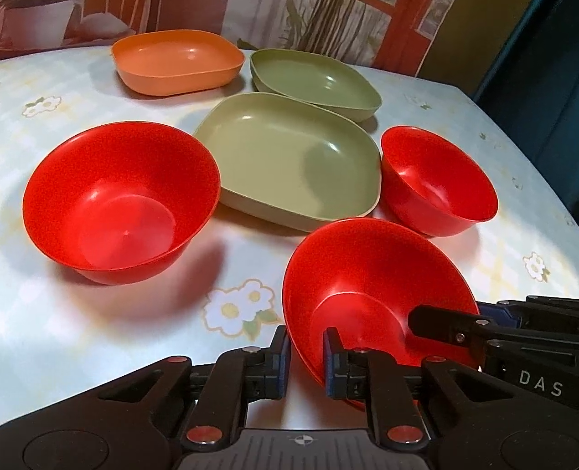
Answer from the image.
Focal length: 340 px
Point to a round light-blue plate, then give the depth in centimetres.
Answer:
not in the image
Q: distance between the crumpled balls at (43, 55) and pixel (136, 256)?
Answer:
not in this picture
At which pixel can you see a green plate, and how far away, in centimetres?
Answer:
(297, 155), 28.3 centimetres
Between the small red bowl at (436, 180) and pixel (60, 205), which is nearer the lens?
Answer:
pixel (60, 205)
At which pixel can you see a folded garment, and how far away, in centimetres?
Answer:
not found
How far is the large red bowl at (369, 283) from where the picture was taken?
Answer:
19.9 centimetres
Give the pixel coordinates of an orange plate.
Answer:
(176, 62)
